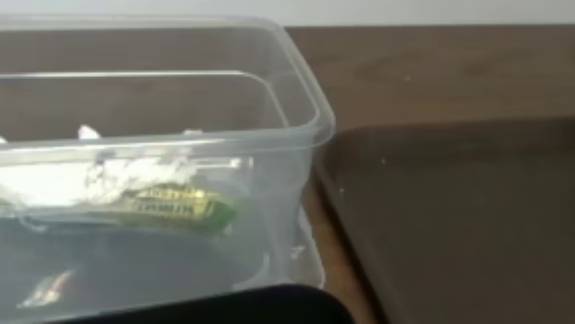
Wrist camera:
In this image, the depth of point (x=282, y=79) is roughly 333 mm.
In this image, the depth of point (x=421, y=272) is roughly 352 mm.
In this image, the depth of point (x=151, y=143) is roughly 262 mm.
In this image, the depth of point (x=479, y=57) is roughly 605 mm.
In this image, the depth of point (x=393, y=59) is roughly 583 mm.
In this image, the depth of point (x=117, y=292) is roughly 310 mm.
